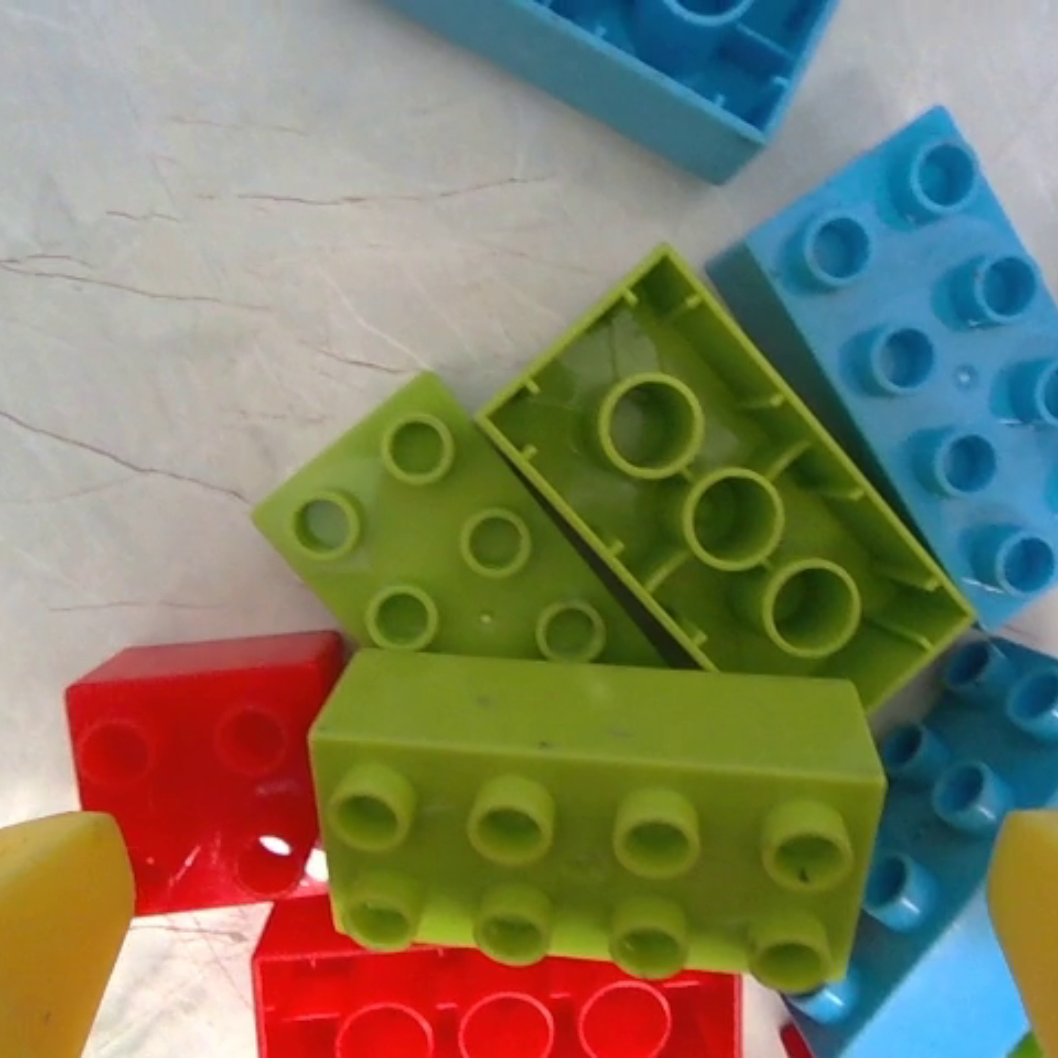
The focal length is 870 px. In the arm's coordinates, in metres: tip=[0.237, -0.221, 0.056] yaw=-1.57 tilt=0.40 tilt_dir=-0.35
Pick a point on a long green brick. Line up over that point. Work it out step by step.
Long green brick: pixel (598, 816)
Where the gripper would land: (556, 852)
Gap right in the picture ~ 0.005 m
Gap up in the picture ~ 0.004 m
Picture right, in the arm's axes = (cos(yaw), sin(yaw)) = (cos(-1.57), sin(-1.57)) = (0.001, -1.000)
Picture up, in the arm's axes = (-sin(yaw), cos(yaw)) = (1.000, 0.001)
Move = gap right * picture right + gap up * picture up = 0.005 * (0.001, -1.000) + 0.004 * (1.000, 0.001) = (0.004, -0.005) m
Target = tip + move = (0.237, -0.221) + (0.004, -0.005) = (0.241, -0.226) m
Length of the move = sqrt(0.004**2 + (-0.005)**2) = 0.006 m
Lined up before moving (within 0.02 m)? 0.006 < 0.02, so yes
